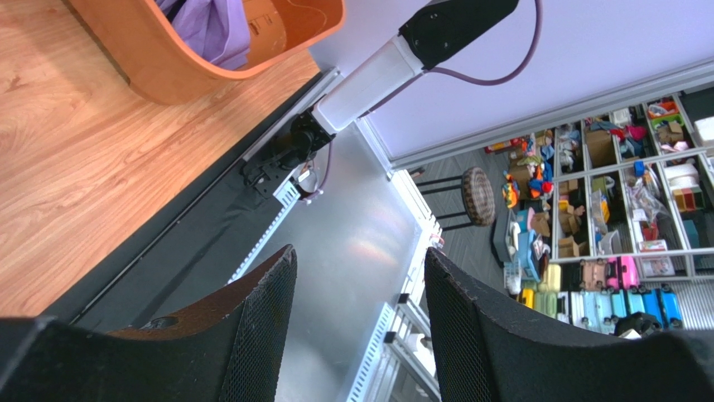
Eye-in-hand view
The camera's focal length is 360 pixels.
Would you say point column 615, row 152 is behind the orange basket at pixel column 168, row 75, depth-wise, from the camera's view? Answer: yes
